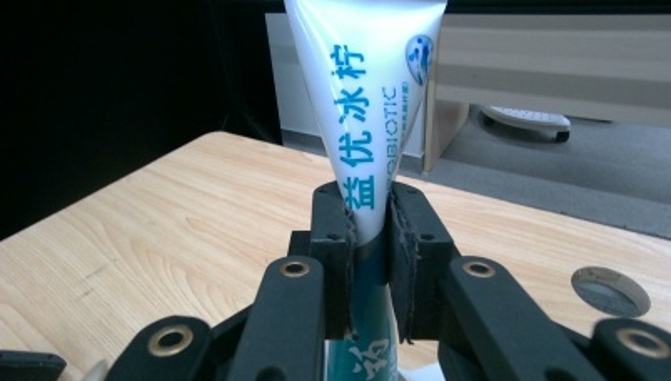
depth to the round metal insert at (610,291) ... 29.5 cm
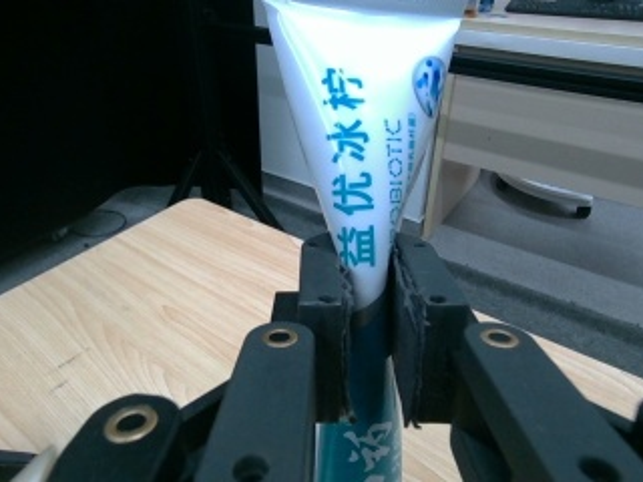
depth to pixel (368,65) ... 8.4 cm
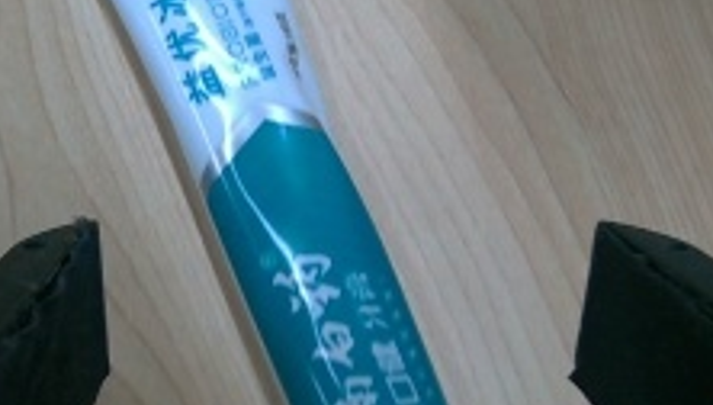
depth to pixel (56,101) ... 15.8 cm
